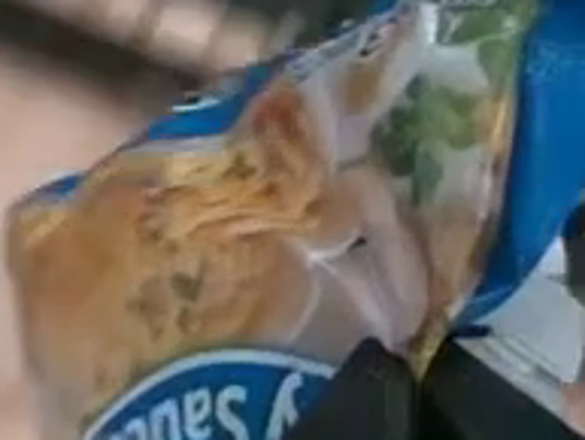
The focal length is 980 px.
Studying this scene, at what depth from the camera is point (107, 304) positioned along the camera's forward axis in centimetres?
12.2

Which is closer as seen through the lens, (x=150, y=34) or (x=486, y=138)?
(x=486, y=138)

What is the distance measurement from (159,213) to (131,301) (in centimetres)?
1.2

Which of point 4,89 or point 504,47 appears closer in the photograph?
point 504,47

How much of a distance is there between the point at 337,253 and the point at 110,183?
0.036 metres

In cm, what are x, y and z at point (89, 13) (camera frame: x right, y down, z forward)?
(-16.6, -16.9, 80.9)

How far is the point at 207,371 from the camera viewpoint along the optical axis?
11.2cm

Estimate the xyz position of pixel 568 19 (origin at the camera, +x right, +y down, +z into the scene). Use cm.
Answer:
(3.2, -2.3, 11.4)

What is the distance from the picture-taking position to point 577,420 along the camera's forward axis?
665 millimetres

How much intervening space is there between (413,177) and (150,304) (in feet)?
0.117

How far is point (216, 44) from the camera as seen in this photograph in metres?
0.860

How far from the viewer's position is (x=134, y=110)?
74.6 centimetres

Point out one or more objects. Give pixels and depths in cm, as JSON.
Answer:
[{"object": "packet", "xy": [319, 232], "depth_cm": 11.2}]

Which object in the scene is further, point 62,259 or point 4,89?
point 4,89

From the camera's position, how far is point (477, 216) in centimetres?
10.4

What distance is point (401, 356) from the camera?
3.90 inches

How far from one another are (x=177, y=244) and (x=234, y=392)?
0.021m

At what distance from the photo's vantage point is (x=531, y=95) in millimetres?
111
